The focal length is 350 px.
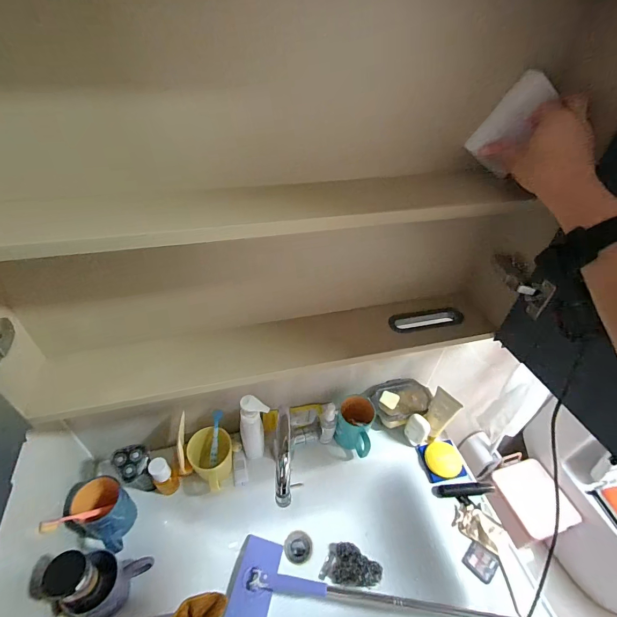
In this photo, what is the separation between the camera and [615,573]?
44.36 inches

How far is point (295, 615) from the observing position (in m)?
0.637

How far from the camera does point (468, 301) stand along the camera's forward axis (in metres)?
0.638

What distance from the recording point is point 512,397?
0.705 metres

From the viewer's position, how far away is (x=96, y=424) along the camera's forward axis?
73.2 cm

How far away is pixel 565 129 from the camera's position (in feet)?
1.239

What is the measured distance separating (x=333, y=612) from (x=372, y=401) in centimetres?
39.4

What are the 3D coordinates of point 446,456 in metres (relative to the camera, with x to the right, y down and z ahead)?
(0.317, 0.340, 0.791)

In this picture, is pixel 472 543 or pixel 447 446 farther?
pixel 447 446

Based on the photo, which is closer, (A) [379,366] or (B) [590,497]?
(A) [379,366]

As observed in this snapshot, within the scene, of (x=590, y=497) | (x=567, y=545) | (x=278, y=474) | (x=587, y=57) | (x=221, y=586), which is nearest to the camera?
(x=587, y=57)

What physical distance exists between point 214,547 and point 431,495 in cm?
47.2

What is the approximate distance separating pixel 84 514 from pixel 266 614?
393 millimetres

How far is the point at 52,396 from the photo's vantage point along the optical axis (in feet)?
1.625

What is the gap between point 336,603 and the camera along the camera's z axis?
2.107 ft

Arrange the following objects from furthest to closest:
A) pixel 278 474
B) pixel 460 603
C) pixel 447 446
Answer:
pixel 447 446
pixel 460 603
pixel 278 474

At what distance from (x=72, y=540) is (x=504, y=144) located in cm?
90.9

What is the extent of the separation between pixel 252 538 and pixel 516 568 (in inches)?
20.83

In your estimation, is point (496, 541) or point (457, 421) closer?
point (496, 541)

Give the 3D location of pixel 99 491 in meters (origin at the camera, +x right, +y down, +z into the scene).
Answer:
(-0.389, 0.341, 0.643)

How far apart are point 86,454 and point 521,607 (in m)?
0.852

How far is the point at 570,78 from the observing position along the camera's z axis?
0.394 m

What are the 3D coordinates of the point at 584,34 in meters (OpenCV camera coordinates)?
(0.293, -0.292, 0.368)
